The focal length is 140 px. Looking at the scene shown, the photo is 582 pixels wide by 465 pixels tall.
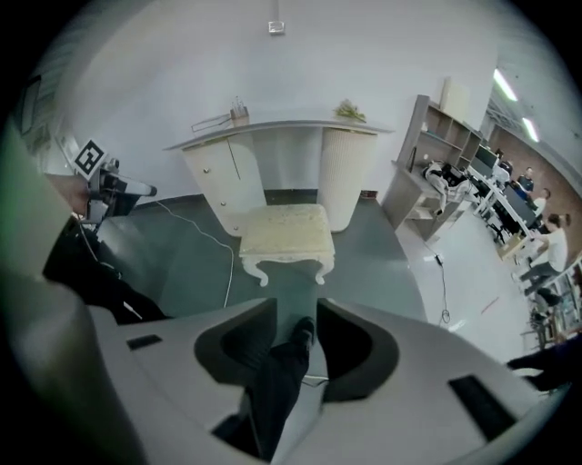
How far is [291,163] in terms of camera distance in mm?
1115

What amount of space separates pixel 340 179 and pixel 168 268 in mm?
1402

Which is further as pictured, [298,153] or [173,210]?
[173,210]

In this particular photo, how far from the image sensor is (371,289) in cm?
77.4

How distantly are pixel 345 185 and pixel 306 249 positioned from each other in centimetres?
48.4

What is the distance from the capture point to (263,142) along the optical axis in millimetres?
957

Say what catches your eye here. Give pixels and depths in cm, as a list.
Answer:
- stool (283, 228): 53.8 cm

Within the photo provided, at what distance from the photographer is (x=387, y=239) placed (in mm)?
1024

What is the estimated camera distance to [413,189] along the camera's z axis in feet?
2.875

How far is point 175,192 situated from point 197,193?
310mm

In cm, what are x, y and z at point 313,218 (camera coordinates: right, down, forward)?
(8.3, -5.3, 56.7)

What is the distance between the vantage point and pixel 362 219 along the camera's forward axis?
1174mm

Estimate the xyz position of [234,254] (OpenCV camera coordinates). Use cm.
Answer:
(-43.1, 17.3, 94.3)

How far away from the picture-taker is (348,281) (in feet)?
2.672

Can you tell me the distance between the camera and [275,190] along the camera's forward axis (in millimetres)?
1333

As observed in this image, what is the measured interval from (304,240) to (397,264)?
2.813ft

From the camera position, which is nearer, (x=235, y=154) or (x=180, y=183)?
(x=235, y=154)

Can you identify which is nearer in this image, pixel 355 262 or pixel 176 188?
pixel 355 262
